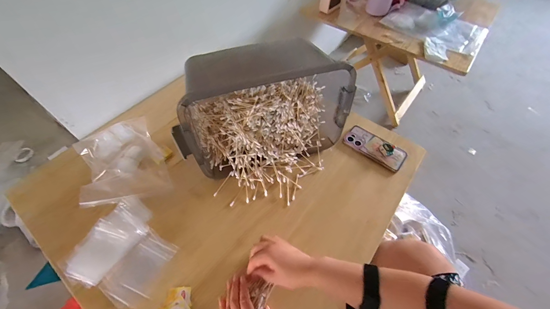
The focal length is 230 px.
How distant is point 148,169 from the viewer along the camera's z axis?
588 millimetres

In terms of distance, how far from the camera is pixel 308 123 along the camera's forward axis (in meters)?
0.61

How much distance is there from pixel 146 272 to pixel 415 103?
1780mm

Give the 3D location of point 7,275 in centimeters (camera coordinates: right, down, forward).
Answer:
(-104.7, 47.3, 90.7)

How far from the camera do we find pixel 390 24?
104.7 centimetres

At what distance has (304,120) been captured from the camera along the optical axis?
0.61 meters

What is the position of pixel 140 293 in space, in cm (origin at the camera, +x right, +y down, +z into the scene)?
(-26.0, 27.0, 45.0)

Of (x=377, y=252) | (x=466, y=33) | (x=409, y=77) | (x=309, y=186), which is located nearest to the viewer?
(x=377, y=252)

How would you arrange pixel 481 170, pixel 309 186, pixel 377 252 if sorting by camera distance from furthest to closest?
1. pixel 481 170
2. pixel 309 186
3. pixel 377 252

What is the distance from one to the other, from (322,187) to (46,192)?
0.64m

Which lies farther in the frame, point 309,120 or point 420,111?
point 420,111

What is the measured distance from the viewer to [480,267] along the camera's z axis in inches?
38.65

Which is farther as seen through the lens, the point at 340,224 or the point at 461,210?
the point at 461,210

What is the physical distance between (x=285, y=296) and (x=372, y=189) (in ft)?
1.05

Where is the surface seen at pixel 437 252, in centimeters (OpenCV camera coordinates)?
(32.2, 19.4, 46.1)

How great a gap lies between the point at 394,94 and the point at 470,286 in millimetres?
1104

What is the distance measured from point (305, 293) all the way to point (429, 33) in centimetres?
119.1

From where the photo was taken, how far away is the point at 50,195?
53.9cm

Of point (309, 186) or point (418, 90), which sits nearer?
point (309, 186)

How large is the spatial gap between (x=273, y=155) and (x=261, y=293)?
0.30 m

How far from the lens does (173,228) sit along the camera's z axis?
1.701 feet

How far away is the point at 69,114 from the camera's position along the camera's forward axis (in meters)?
0.61

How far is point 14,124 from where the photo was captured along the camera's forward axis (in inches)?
72.30
